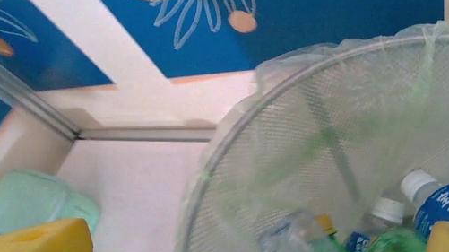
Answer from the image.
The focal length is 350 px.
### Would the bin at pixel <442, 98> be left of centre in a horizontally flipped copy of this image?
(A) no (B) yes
B

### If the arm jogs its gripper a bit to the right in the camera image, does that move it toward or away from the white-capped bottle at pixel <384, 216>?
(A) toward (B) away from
A

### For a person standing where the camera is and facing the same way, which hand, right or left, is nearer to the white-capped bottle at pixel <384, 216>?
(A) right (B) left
A

